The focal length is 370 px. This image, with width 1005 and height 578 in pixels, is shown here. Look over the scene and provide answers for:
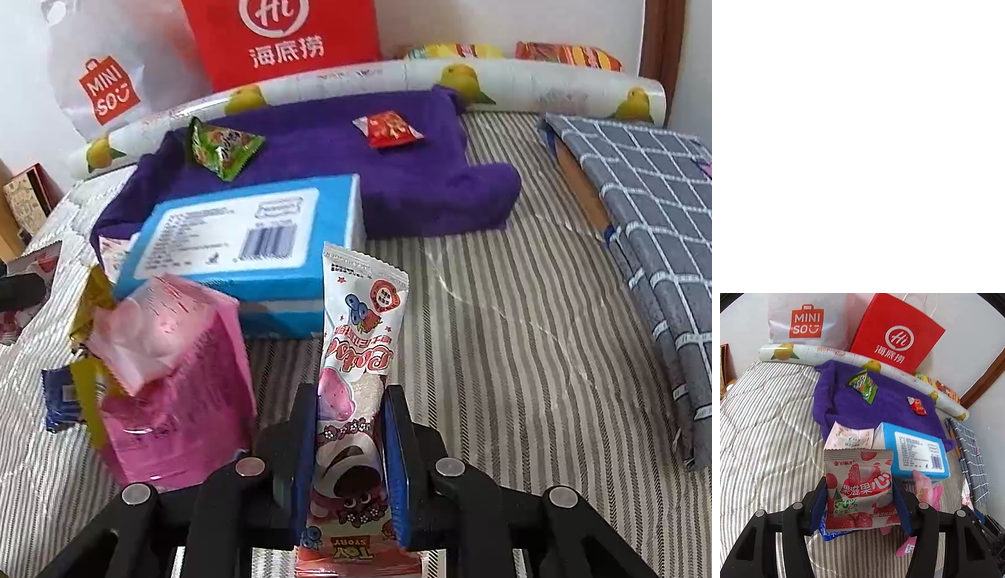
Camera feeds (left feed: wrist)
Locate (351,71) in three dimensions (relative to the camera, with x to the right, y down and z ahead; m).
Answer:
(-0.004, -0.248, 0.374)

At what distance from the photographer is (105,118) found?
0.42m

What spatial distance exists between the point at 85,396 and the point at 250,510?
0.447 ft

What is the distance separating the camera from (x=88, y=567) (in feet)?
0.13

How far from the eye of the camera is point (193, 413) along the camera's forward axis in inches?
5.56

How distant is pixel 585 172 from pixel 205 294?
30.4 cm

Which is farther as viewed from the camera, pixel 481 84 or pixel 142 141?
pixel 142 141

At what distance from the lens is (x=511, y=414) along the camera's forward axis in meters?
0.18

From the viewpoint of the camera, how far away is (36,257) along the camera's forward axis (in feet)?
0.56

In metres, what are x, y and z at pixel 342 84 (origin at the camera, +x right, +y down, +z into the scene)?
(-0.015, -0.233, 0.378)

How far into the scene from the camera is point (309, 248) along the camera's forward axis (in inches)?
7.58

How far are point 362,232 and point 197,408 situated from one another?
145 mm

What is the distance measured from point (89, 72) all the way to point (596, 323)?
25.24 inches

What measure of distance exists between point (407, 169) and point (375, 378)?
251mm

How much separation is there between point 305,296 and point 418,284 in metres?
0.09

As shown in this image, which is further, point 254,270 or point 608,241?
point 608,241

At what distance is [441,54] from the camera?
420mm

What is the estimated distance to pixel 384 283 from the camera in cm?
12.3

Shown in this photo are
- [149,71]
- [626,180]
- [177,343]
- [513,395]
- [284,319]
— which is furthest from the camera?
[149,71]

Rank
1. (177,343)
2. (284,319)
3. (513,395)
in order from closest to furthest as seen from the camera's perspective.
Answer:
(177,343), (513,395), (284,319)

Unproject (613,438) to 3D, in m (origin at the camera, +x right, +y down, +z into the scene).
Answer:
(0.140, 0.079, 0.155)

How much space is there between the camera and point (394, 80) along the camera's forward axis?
370mm

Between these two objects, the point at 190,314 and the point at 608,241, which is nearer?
the point at 190,314
